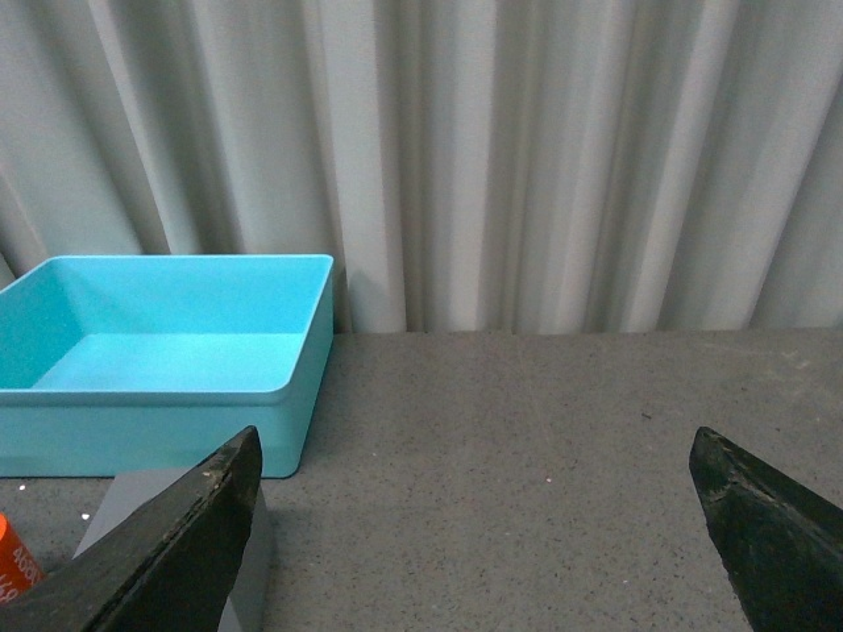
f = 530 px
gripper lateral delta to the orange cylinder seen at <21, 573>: 25.3 cm left
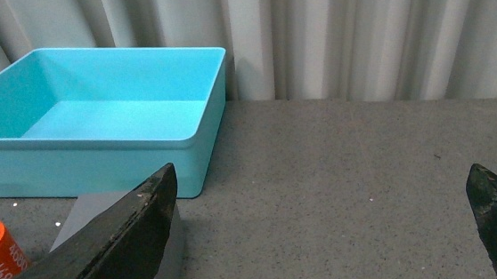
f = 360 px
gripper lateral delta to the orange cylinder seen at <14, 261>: 25.3 cm left
